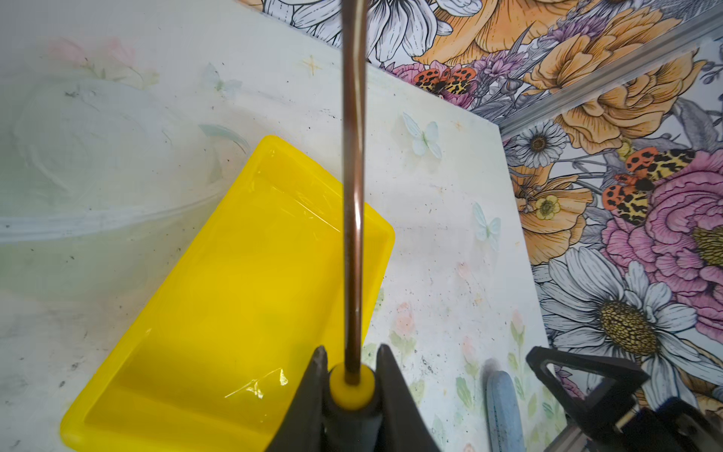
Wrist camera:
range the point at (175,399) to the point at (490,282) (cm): 50.3
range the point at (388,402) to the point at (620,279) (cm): 72.6
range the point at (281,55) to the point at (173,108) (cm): 16.2
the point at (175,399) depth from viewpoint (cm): 21.4
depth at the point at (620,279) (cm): 53.1
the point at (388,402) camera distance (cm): 6.2
